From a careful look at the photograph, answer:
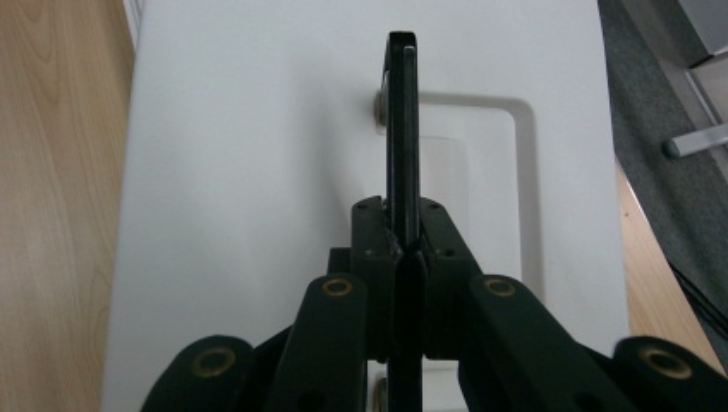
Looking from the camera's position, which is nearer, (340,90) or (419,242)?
(419,242)

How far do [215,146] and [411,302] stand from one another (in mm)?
103

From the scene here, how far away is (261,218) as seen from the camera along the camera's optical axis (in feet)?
0.482

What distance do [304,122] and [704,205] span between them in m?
1.592

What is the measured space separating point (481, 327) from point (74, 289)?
31.1 centimetres

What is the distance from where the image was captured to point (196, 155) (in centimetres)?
14.4

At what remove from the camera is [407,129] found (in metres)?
0.095

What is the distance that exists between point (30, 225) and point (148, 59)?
8.60 inches

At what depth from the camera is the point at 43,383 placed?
0.252 m

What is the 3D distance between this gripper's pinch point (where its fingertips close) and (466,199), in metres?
0.074

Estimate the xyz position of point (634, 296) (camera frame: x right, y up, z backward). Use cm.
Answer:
(27.5, -9.2, -37.6)

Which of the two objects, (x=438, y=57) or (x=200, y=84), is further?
(x=438, y=57)

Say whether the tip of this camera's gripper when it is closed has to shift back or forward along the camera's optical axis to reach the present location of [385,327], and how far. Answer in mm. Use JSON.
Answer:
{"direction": "back", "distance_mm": 33}

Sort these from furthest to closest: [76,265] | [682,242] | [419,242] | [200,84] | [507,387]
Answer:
[682,242] → [76,265] → [200,84] → [419,242] → [507,387]

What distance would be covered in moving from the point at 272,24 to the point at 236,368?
0.152 metres

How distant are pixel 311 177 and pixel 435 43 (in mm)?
88

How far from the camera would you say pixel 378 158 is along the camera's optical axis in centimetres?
16.5

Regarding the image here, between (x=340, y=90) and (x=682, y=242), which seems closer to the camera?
(x=340, y=90)

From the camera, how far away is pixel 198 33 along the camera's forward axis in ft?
0.508

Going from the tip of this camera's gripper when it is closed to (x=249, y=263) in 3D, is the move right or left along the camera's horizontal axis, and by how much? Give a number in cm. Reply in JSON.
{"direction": "left", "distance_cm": 5.2}

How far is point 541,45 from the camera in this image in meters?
0.187

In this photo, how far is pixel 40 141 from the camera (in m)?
0.288

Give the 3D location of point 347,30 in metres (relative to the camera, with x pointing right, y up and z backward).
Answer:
(-0.007, 0.080, -0.170)

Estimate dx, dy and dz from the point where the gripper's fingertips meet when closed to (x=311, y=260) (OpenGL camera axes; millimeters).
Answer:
(-29, -15, -36)

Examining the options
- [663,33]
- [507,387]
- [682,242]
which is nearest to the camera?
[507,387]

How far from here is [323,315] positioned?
0.065 metres

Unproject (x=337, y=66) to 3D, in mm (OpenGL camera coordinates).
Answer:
(-12, 63, -167)
